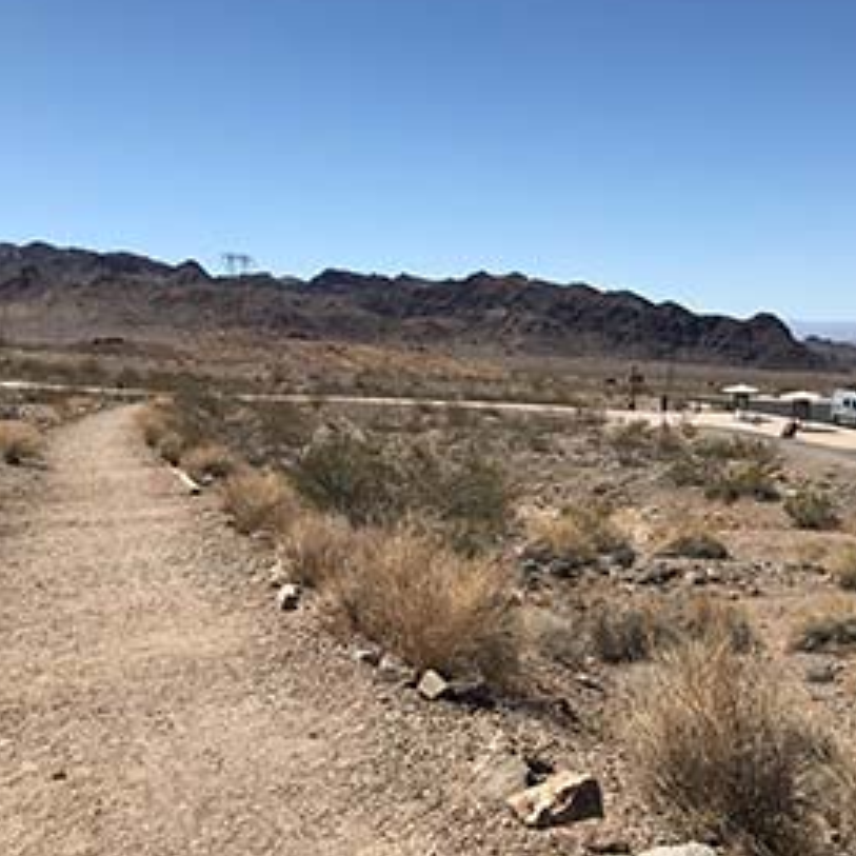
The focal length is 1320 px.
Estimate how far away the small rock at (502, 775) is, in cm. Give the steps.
Opposite edges: (474, 779), (530, 779)
Physical span ≈ 32.9 cm
Span in the image = 530 − 474 = 56 px
Distance from the camera = focal length × physical span ÷ span in the image = 1320 × 32.9 ÷ 56 = 775.5 cm
